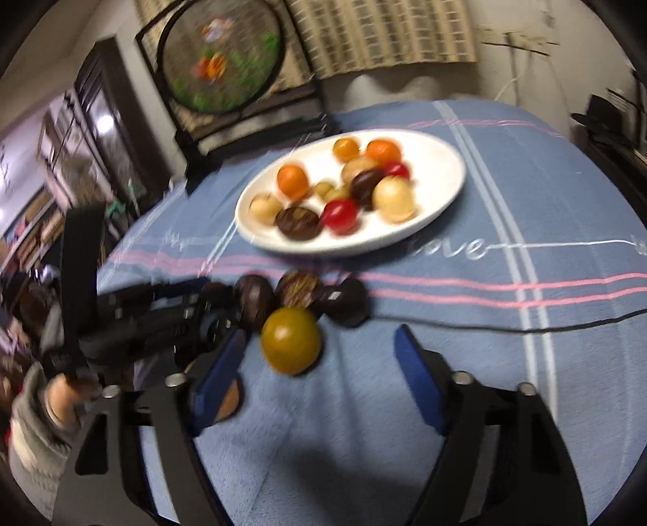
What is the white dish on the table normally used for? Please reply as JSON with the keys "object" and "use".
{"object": "white plate", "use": "holding or serving food"}
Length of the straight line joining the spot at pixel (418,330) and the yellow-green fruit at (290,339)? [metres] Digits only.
0.078
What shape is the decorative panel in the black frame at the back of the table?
The decorative panel is round.
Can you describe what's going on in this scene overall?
A gripper with blue-padded fingers is pointed at a table covered with a blue striped cloth. A few dark round items and a yellow one sit together on the cloth, with a dish of colorful fruit-like pieces behind them. A framed decorative screen stands at the back, and another black mechanical device reaches in from the left.
